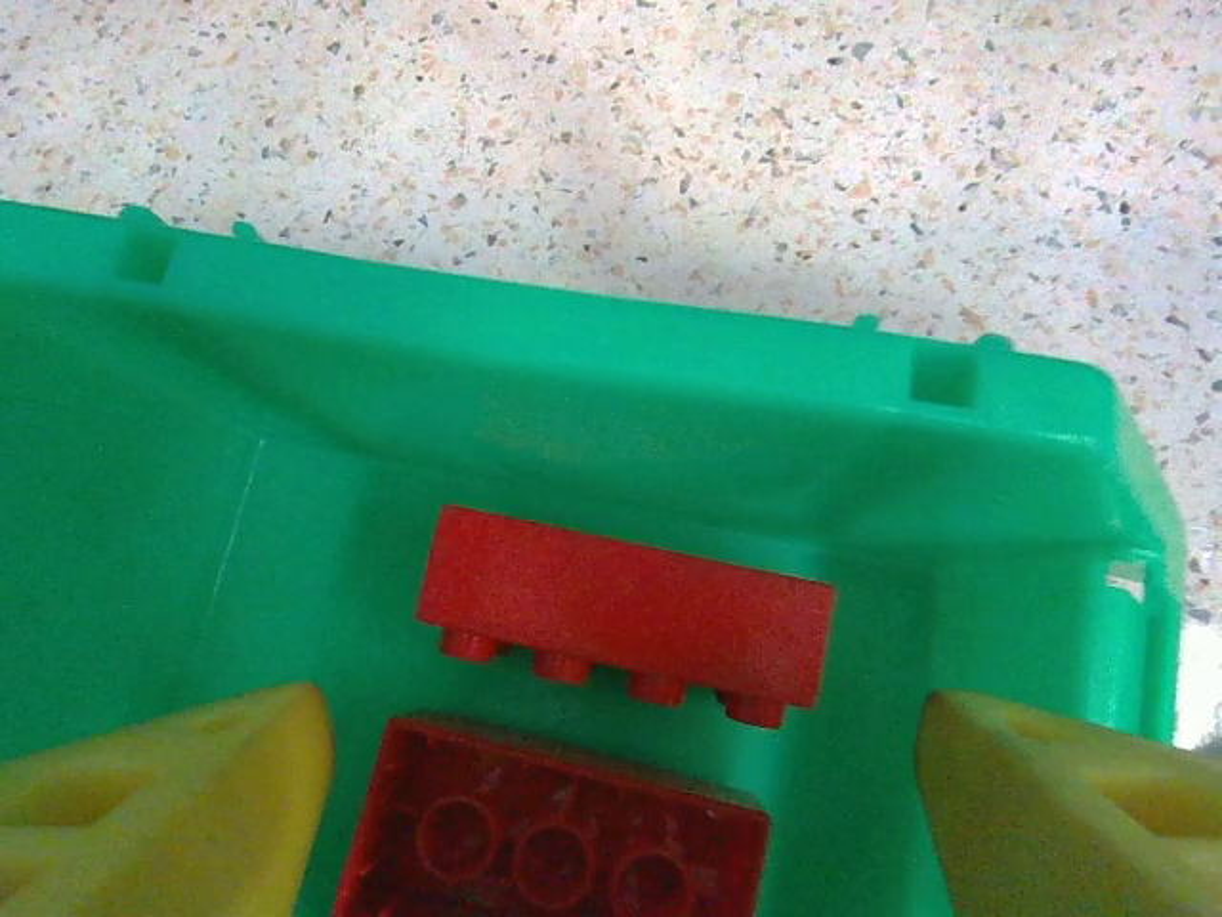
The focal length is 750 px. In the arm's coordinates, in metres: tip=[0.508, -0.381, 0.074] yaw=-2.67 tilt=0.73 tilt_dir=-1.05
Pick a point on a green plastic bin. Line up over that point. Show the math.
Green plastic bin: pixel (243, 421)
Spot straight below the gripper: (634, 704)
Error right in the picture ≈ -0.075 m
Error up in the picture ≈ 0.053 m
Picture right, in the arm's axes = (cos(yaw), sin(yaw)) = (cos(-2.67), sin(-2.67)) = (-0.891, -0.454)
Picture up, in the arm's axes = (-sin(yaw), cos(yaw)) = (0.454, -0.891)
Move = error right * picture right + error up * picture up = -0.075 * (-0.891, -0.454) + 0.053 * (0.454, -0.891) = (0.091, -0.013) m
Goal = tip + move = (0.508, -0.381) + (0.091, -0.013) = (0.599, -0.394) m
Length of the move = sqrt(0.091^2 + (-0.013)^2) = 0.092 m
Lined up to begin with (within 0.02 m)? 0.092 >= 0.02, so no
